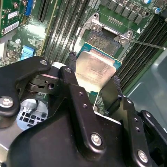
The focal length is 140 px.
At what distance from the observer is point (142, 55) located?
216 mm

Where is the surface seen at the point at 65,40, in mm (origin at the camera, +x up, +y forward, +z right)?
(65, 207, -27)

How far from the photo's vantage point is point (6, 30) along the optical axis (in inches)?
5.76

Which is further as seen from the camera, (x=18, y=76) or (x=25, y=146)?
(x=18, y=76)

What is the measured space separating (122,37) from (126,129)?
15.2 cm

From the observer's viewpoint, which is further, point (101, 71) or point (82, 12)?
point (82, 12)

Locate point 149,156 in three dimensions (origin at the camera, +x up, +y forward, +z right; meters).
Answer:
(-0.037, 0.070, 0.033)

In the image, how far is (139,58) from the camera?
0.221 m

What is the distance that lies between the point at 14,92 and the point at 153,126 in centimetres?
9.7

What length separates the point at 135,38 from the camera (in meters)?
0.205

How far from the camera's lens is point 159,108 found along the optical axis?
18.6cm

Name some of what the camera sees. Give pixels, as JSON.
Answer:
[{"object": "thin lever", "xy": [147, 44]}]

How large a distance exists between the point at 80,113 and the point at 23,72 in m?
0.044

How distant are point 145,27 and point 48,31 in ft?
0.444

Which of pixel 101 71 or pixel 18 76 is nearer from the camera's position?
pixel 18 76

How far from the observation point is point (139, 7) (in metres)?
0.180

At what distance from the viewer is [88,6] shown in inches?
7.11

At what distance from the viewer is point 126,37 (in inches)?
7.86
